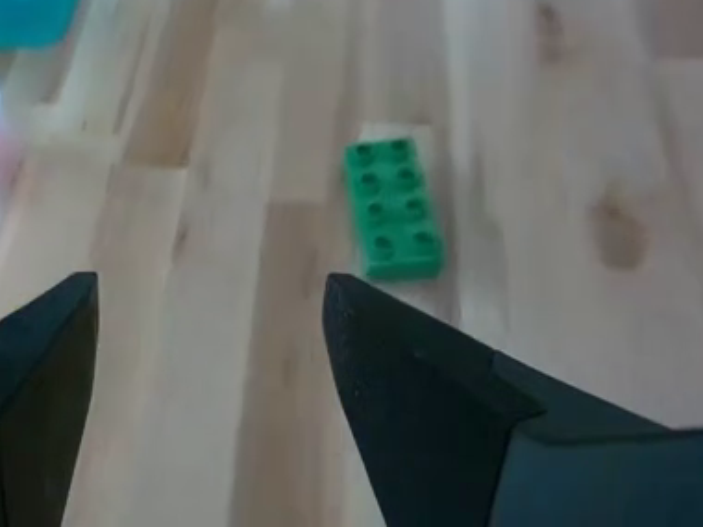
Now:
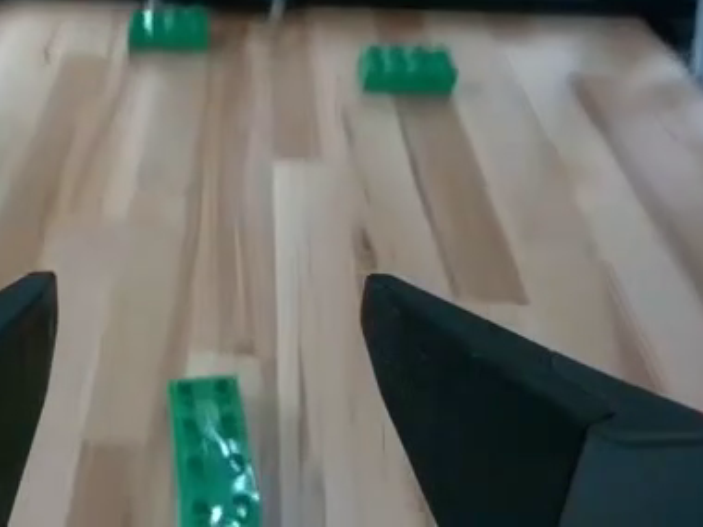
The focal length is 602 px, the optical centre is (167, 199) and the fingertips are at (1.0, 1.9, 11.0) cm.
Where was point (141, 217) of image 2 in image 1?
[304, 6]
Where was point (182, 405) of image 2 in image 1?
[360, 164]
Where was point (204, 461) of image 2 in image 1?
[384, 207]
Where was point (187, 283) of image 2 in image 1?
[356, 65]
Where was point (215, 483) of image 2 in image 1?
[395, 225]
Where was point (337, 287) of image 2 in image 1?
[515, 58]
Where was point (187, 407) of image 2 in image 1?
[366, 165]
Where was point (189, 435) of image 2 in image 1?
[369, 187]
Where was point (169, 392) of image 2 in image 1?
[346, 156]
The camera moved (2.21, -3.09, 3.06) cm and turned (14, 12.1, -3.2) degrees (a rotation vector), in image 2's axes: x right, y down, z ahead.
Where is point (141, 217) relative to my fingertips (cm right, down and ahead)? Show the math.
In image 1: (304, 6)
Lens distortion: small
Corrected for the turn = (304, 6) rotated by (-14, -12.1, 3.2) degrees = (177, 166)
Parallax in y = 166 - 217 = -51 px
Pixels from centre = 166 - 199 = -33 px
Depth = (focal length × move down - pixels from centre × move ahead) / parallax = (602 × (-3.09) - (-33) × 3.06) / (-51) = (-1860.18 - (-100.98)) / (-51) = -1759.2 / (-51) = 34.5 cm
Right of the camera = (x - centre x) × depth / focal length = (141 - 167) × 34.5 / 602 = -1.5 cm
Down from the camera = (y - centre y) × depth / focal length = (217 - 199) × 34.5 / 602 = 1.0 cm
Offset = (right, down, depth) - fingertips = (-1.5, 1.0, 34.5) - (1.0, 1.9, 11.0) = (-2.5, -0.9, 23.5) cm
Between the fingers? no
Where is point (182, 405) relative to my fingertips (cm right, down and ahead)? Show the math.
In image 1: (360, 164)
Lens distortion: small
Corrected for the turn = (360, 164) rotated by (-14, -12.1, 3.2) degrees = (226, 318)
Parallax in y = 318 - 405 = -87 px
Pixels from centre = 318 - 199 = 119 px
Depth = (focal length × move down - pixels from centre × move ahead) / parallax = (602 × (-3.09) - 119 × 3.06) / (-87) = (-1860.18 - 364.14) / (-87) = -2224.32 / (-87) = 25.6 cm
Right of the camera = (x - centre x) × depth / focal length = (182 - 167) × 25.6 / 602 = 0.6 cm
Down from the camera = (y - centre y) × depth / focal length = (405 - 199) × 25.6 / 602 = 8.8 cm
Offset = (right, down, depth) - fingertips = (0.6, 8.8, 25.6) - (1.0, 1.9, 11.0) = (-0.4, 6.9, 14.6) cm
Between the fingers? no
